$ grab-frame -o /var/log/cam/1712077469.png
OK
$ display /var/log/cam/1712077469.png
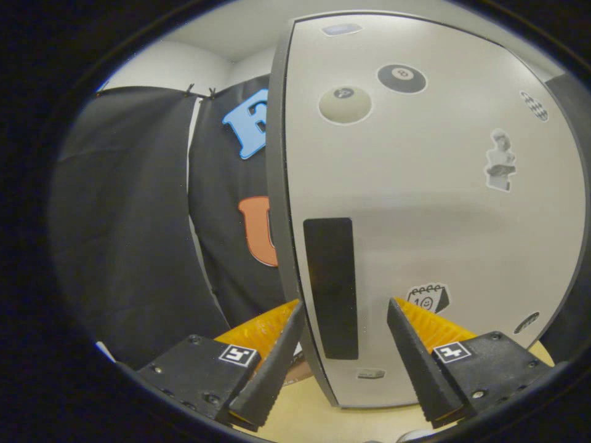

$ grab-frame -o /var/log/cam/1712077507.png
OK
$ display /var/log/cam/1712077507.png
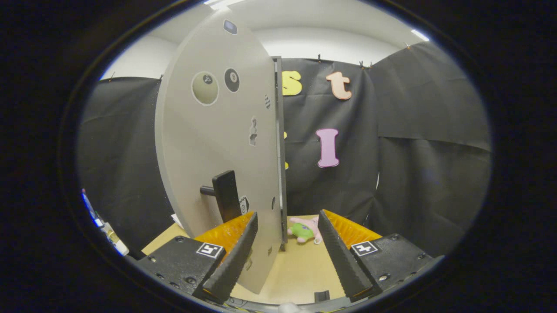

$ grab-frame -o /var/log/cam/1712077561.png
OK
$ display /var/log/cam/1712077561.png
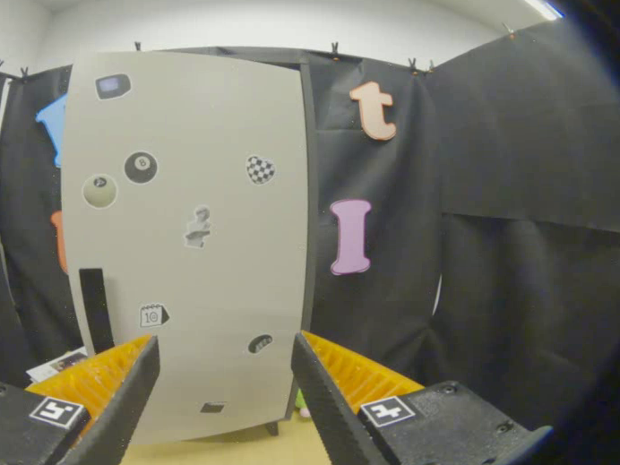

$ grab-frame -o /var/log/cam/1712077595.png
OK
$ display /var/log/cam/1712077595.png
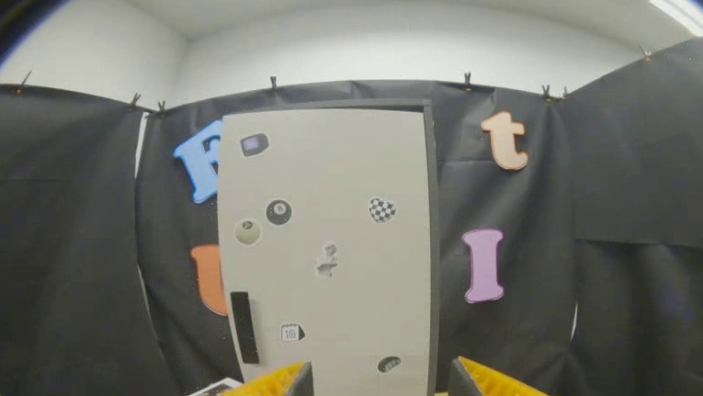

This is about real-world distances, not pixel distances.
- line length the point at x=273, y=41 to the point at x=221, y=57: 30.2cm
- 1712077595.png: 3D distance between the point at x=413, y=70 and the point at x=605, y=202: 100.4cm
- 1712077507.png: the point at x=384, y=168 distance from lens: 86.3cm
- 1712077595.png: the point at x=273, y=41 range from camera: 131.7cm
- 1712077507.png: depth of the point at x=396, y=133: 70.6cm
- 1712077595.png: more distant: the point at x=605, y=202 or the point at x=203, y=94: The point at x=203, y=94
